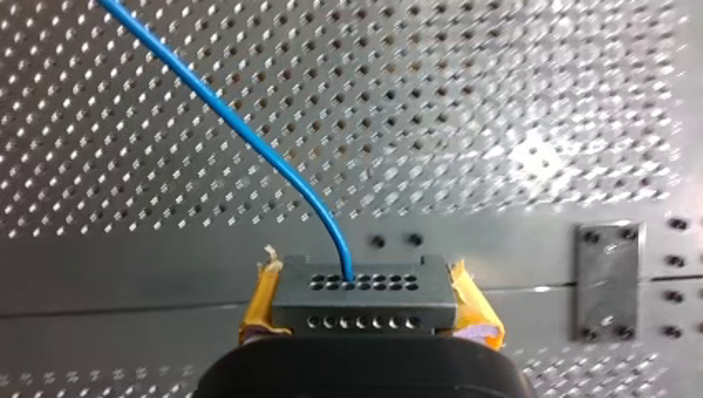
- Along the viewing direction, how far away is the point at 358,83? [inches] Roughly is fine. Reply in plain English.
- 15 in from the camera.
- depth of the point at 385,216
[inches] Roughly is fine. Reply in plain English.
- Approximately 16 in.
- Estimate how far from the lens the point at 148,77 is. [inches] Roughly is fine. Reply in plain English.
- Approximately 15 in.
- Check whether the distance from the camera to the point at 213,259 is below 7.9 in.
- nope
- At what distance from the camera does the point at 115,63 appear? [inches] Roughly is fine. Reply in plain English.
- 15 in from the camera.
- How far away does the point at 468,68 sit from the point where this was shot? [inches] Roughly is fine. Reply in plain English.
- 15 in or so.
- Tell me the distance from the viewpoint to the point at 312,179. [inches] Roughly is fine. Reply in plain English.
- 16 in.
